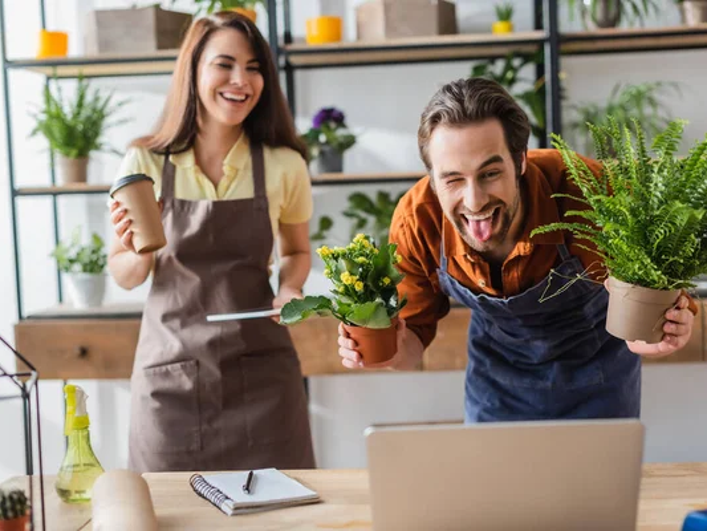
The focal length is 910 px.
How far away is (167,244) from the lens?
2412mm

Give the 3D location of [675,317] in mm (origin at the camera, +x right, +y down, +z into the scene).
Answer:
(537, 87, 1509)

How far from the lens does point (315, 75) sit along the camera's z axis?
3673mm

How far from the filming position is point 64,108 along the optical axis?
3713 millimetres

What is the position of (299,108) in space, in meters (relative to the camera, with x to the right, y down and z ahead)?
(-0.22, -0.64, 3.70)

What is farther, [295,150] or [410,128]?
[410,128]

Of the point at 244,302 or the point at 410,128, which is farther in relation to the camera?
the point at 410,128

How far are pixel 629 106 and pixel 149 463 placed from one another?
2186mm

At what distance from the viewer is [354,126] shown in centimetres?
368

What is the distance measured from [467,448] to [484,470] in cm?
4

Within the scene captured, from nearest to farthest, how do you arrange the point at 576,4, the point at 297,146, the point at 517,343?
the point at 517,343 → the point at 297,146 → the point at 576,4

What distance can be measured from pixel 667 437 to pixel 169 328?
2285 millimetres

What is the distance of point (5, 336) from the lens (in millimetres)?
3960

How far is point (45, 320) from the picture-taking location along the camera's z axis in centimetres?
333

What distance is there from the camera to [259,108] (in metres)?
2.48

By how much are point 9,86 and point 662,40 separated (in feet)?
8.53

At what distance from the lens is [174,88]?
7.95 feet

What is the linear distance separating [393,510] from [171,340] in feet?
4.42

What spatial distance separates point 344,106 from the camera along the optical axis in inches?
145

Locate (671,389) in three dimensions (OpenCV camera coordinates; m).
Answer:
(1.31, 0.51, 3.72)

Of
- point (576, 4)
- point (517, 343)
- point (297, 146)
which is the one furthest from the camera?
point (576, 4)

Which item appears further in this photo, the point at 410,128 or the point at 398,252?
the point at 410,128

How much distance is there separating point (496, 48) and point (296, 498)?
235 centimetres
